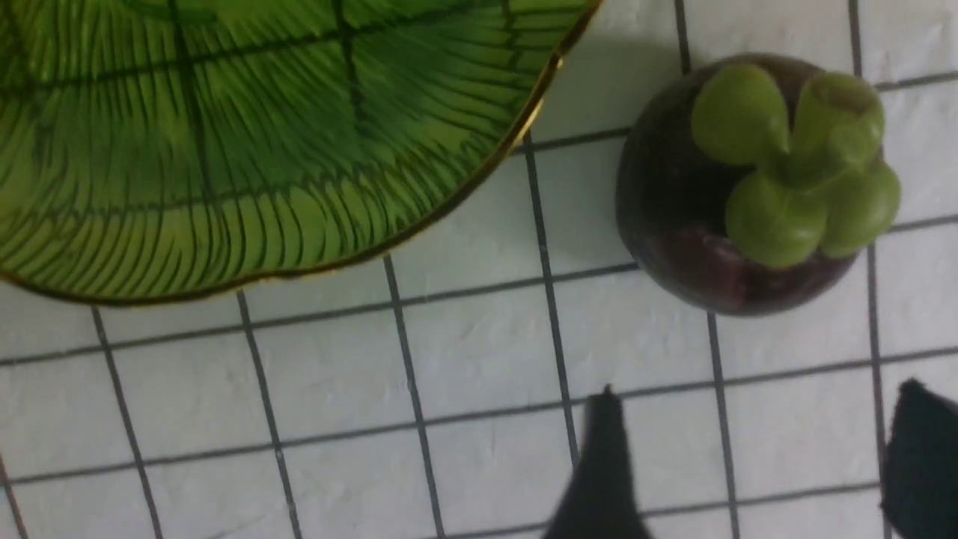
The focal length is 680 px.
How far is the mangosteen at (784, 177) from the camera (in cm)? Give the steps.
Real size ≈ 6.2 cm
Edges: (617, 214), (881, 156)
Apparent size = √((881 − 617)² + (214 − 156)²) = 270 px
Distance from the camera = focal length × real size / apparent size = 680 × 6.2 / 270 = 15.6 cm
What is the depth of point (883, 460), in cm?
21.1
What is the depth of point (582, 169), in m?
0.201
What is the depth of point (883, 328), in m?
0.204
